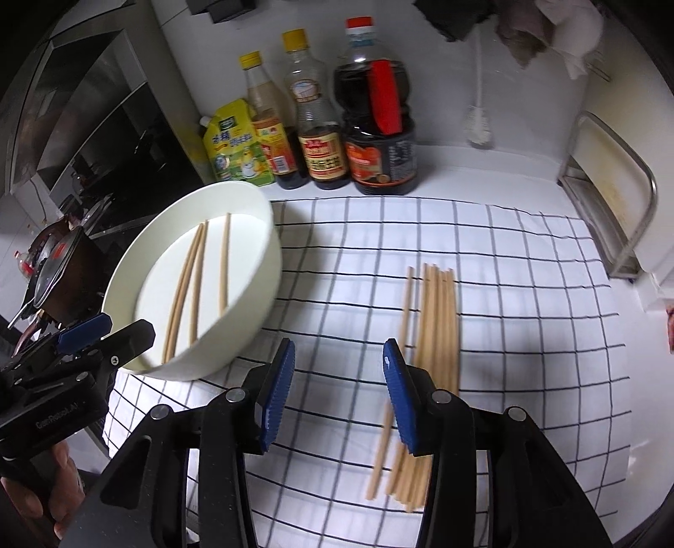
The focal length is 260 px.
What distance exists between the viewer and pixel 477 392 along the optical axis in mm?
198

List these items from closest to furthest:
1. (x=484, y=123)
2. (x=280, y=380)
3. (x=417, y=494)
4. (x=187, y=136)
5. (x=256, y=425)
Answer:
(x=256, y=425)
(x=280, y=380)
(x=417, y=494)
(x=484, y=123)
(x=187, y=136)

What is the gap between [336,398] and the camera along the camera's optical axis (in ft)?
0.734

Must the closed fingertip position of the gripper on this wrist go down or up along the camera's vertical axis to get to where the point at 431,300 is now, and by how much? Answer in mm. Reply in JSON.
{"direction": "up", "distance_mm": 24}

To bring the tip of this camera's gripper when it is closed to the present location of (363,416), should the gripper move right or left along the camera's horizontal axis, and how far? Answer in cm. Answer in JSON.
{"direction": "right", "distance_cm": 2.1}

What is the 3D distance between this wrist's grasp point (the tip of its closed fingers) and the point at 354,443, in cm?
12.1

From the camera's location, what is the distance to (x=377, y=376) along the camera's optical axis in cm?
22.7

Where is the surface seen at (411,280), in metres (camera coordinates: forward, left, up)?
(0.273, -0.079, 0.008)

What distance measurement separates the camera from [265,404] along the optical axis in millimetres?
75

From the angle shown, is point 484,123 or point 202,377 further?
point 484,123

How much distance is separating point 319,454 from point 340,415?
4.2cm

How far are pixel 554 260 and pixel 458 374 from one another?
0.643ft

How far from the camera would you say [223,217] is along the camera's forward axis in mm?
374

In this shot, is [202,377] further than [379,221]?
No

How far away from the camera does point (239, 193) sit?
1.089ft

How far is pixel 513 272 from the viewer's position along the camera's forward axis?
0.249 metres

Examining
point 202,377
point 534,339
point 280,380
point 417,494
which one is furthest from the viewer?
point 202,377

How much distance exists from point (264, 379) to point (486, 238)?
293mm

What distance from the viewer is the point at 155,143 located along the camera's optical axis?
0.334 meters

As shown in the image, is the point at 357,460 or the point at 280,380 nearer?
the point at 280,380

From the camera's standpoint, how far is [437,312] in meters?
0.246

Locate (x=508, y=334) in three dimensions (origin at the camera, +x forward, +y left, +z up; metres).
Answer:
(0.218, -0.171, -0.047)

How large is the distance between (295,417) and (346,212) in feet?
0.828

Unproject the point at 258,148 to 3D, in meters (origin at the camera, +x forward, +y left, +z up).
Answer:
(0.399, 0.144, 0.249)

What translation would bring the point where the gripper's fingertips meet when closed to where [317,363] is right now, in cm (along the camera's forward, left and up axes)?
(11.6, 2.2, -3.7)

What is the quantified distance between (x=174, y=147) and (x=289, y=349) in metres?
0.455

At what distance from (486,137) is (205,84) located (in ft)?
1.601
